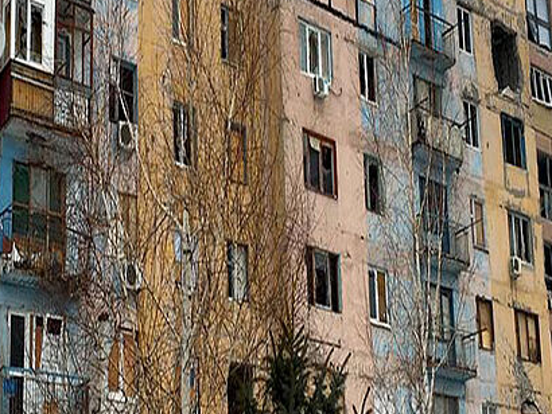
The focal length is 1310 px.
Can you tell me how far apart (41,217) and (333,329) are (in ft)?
21.5

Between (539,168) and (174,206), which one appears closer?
(174,206)

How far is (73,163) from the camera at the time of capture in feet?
69.2

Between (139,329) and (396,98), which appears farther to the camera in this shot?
(396,98)

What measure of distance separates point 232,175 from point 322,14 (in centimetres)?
651

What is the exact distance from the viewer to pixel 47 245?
2071 cm

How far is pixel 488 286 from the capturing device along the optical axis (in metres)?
28.7

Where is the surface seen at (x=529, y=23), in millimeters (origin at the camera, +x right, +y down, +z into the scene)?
(6287, -4553, 32545)

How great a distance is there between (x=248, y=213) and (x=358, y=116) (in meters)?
6.20

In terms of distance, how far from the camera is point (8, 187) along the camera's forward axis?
20893 mm

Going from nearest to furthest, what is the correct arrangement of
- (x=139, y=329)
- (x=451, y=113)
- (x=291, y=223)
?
(x=139, y=329)
(x=291, y=223)
(x=451, y=113)

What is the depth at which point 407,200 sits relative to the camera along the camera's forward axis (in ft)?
89.0

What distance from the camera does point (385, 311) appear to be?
26090 millimetres

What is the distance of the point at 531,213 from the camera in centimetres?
3054

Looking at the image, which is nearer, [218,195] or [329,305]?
[218,195]

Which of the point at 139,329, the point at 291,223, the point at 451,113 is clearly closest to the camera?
the point at 139,329

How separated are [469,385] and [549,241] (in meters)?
5.16

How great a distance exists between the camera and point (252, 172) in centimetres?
2281

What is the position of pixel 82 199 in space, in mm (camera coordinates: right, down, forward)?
(-3060, -117, 20702)

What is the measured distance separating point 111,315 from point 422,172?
994 centimetres

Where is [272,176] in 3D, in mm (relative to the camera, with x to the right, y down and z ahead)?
(-64, -569, 24615)

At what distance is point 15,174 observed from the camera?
21.1 meters

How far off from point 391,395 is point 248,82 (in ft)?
23.0
